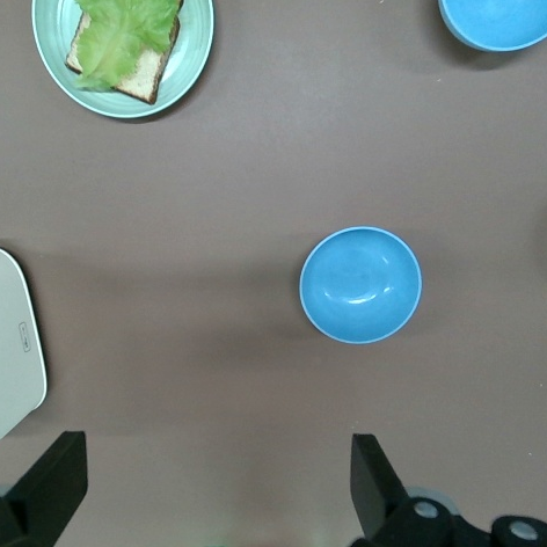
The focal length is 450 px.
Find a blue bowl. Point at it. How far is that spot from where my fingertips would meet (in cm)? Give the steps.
Where the fingertips would meet: at (221, 443), depth ≈ 16.4 cm
Blue bowl: at (359, 279), depth ≈ 53.9 cm
Forward = object depth - fingertip depth = 53.9 - 16.4 = 37.5 cm
Right of the fingertips ≈ 14.3 cm
Down from the fingertips ≈ -5.5 cm
Total distance = √(forward² + right² + down²) = √(37.5² + 14.3² + (-5.5)²) = 40.5 cm
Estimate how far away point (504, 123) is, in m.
0.49
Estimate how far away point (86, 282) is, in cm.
57.3
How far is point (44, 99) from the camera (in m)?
0.52
